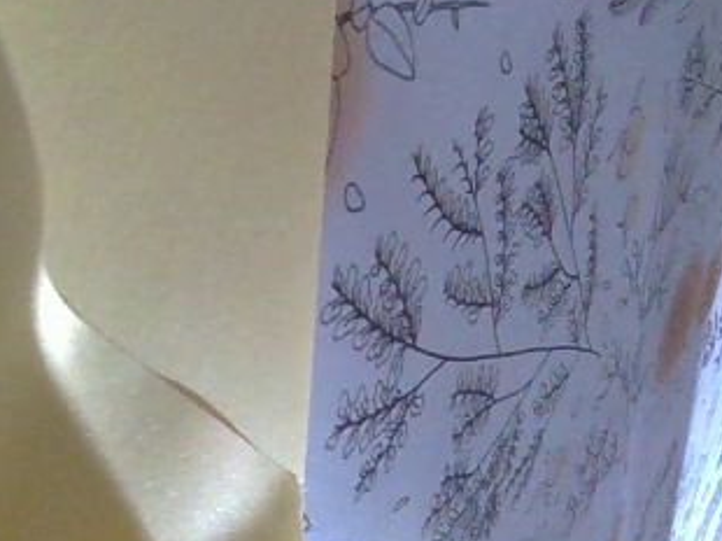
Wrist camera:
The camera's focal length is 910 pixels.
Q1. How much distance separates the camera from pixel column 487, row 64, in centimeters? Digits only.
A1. 11.9

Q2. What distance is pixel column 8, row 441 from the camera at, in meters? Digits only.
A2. 0.060

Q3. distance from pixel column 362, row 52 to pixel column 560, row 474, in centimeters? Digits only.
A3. 13.4

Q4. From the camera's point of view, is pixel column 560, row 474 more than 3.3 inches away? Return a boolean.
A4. true

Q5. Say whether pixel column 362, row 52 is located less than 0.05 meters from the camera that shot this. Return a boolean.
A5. false

